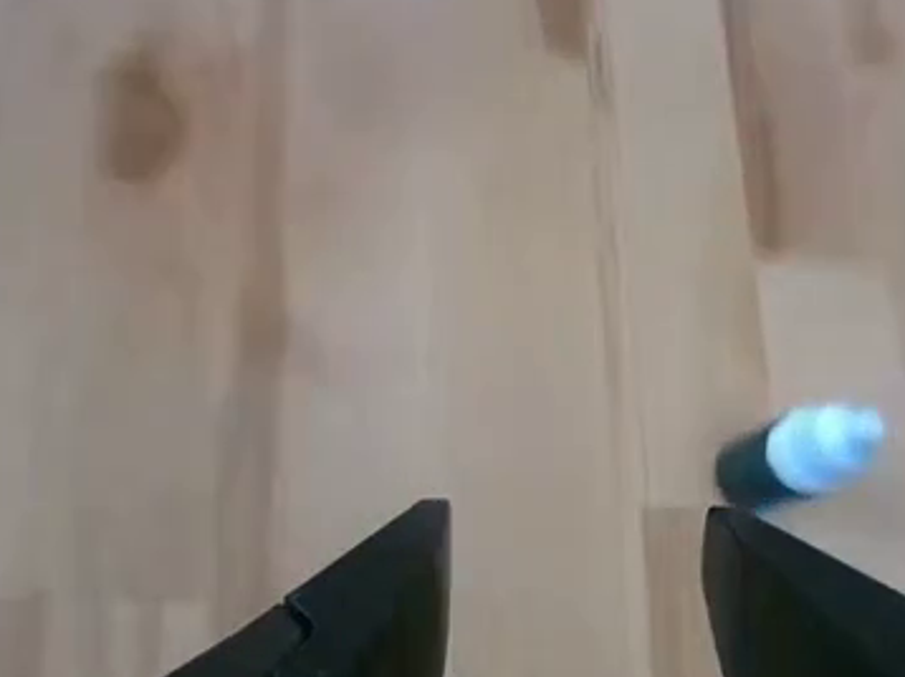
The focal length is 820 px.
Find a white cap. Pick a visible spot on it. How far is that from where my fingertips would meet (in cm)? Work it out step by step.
Where the fingertips would meet: pixel (594, 547), depth ~ 11.0 cm
White cap: pixel (825, 438), depth ~ 17.0 cm
Forward = object depth - fingertip depth = 17.0 - 11.0 = 6.0 cm
Right of the fingertips ~ 5.4 cm
Down from the fingertips ~ -1.2 cm
Distance = sqrt(forward**2 + right**2 + down**2) = sqrt(6.0**2 + 5.4**2 + (-1.2)**2) = 8.2 cm
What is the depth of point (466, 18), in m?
0.235
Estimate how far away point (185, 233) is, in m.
0.193
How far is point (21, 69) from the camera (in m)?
0.196
